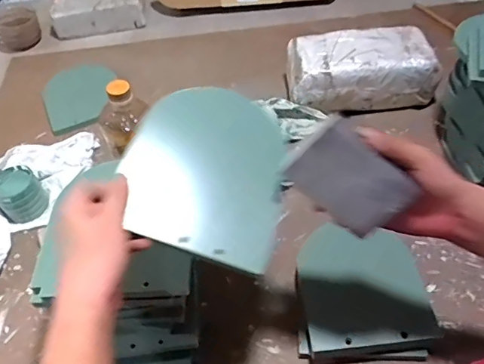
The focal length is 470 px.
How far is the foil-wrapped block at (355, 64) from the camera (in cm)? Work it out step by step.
Opposite edges: (286, 77), (441, 66)
Real span: about 25.1 cm
Span in pixels = sqrt((441 - 286)^2 + (77 - 66)^2) = 155 px
Depth = focal length * real span / span in pixels = 470 * 25.1 / 155 = 76.1 cm
